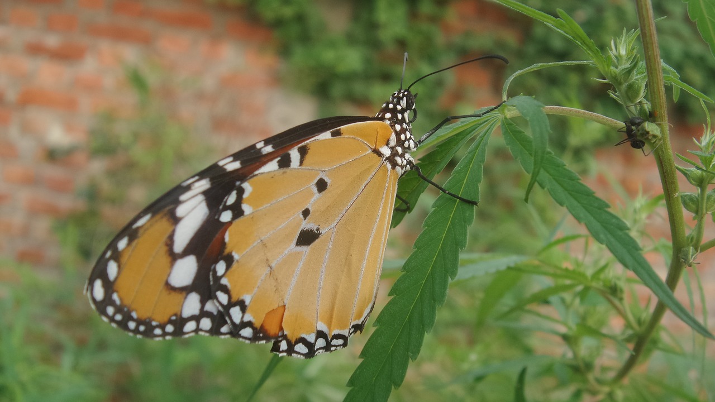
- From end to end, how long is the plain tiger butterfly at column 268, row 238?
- roughly 60 mm
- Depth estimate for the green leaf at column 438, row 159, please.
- roughly 79 mm
